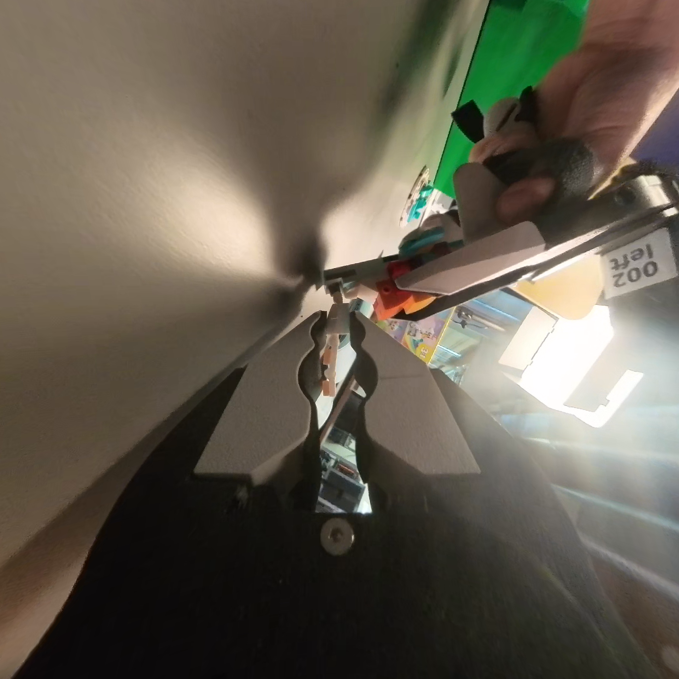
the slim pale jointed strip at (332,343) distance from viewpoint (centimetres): 14.5
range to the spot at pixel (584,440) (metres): 2.600
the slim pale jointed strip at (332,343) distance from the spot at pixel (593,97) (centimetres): 17.3
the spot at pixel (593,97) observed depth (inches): 5.4
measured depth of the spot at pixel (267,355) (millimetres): 102
